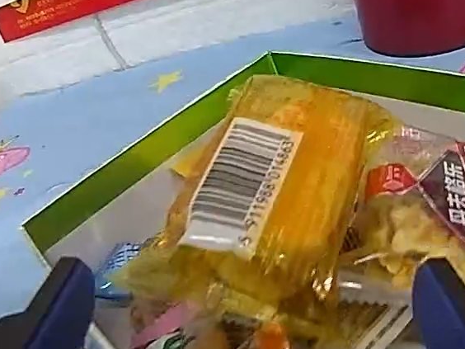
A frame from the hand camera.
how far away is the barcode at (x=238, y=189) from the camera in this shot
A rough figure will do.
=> 149 millimetres
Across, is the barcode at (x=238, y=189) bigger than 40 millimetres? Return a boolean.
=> false
